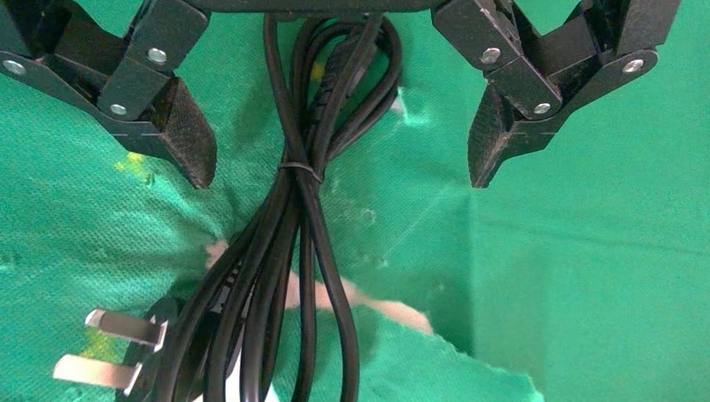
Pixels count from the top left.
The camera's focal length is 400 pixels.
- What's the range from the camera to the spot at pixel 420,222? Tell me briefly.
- Maybe 20.8cm.
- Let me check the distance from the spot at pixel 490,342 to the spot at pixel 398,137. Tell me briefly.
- About 12.4cm.
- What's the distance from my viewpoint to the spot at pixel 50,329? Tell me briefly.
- The depth is 15.1cm.
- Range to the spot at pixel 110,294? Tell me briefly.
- Somewhere near 15.8cm.
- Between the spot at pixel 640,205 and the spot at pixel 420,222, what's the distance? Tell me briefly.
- Somewhere around 17.3cm.
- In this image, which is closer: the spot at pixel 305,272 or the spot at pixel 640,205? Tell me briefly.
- I'd say the spot at pixel 305,272.
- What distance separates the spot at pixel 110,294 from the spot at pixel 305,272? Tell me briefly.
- Around 7.9cm, point to point.
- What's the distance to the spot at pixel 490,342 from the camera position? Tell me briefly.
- Its depth is about 21.5cm.
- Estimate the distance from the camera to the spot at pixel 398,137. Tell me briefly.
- The camera is 21.4cm from the spot at pixel 398,137.
